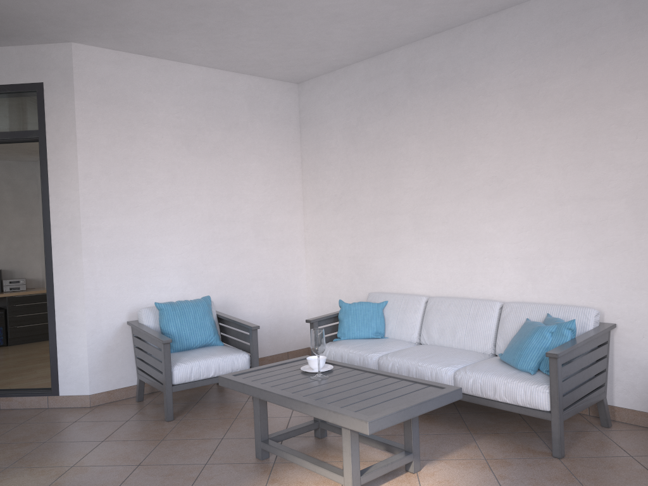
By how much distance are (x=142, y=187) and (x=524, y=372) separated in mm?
3340

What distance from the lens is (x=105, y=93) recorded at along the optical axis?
15.1ft

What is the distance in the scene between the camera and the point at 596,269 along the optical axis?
373cm

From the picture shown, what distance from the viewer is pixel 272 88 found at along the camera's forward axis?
225 inches

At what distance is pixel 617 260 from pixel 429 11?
2.18 metres

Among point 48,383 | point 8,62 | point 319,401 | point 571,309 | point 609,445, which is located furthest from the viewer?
point 48,383

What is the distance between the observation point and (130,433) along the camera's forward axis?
3843 mm

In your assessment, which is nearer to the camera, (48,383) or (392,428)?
(392,428)

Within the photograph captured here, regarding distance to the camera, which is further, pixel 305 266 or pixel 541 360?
pixel 305 266

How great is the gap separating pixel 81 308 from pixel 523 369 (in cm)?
333

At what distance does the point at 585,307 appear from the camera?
3616 mm

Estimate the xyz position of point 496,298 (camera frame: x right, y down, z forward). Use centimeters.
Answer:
(132, 42, 429)

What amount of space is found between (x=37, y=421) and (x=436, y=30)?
430 cm

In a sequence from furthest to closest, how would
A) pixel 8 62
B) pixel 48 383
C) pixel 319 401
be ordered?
pixel 48 383
pixel 8 62
pixel 319 401

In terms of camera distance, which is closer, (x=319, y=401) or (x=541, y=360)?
(x=319, y=401)

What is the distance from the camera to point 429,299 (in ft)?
14.9

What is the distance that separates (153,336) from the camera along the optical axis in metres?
4.14

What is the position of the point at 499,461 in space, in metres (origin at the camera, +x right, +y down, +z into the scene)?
(0.98, 1.22, 3.13)

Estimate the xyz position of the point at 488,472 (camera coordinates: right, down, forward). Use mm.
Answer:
(876, 1223, 2993)

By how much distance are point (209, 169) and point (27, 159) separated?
470cm

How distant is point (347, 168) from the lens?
5.45 m

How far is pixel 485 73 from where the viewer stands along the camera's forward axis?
14.0ft

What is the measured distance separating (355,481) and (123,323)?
2713 mm
